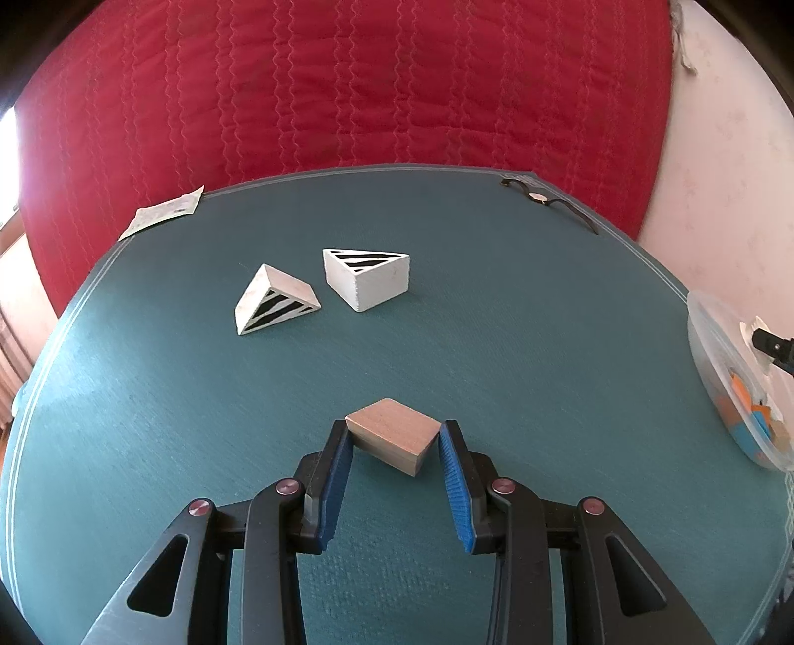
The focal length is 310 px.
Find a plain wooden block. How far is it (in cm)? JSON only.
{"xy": [395, 437], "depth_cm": 10.7}
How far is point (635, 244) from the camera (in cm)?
33.6
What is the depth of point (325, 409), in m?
0.147
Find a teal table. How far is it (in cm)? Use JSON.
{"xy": [174, 422], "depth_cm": 13.2}
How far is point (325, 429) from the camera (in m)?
0.139
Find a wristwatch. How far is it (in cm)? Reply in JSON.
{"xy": [539, 197], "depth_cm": 38.4}
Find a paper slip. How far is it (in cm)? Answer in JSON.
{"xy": [164, 214], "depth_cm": 33.1}
